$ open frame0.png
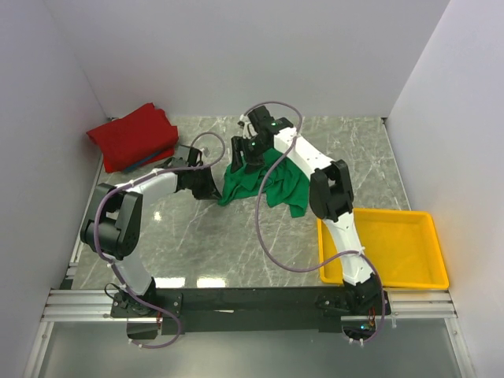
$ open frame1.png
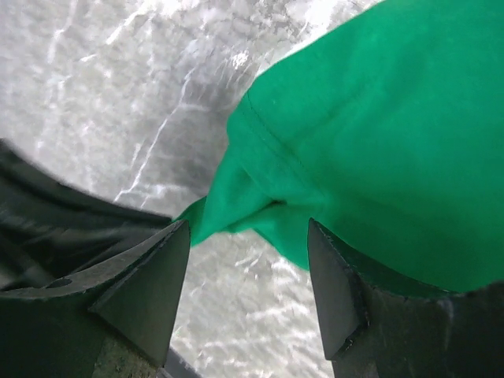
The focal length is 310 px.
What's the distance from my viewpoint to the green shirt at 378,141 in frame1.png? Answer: It's roughly 15.6 centimetres from the lens.
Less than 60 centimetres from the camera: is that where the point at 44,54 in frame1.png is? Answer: yes
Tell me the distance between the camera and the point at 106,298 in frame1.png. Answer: The point at 106,298 in frame1.png sits about 6.9 centimetres away.
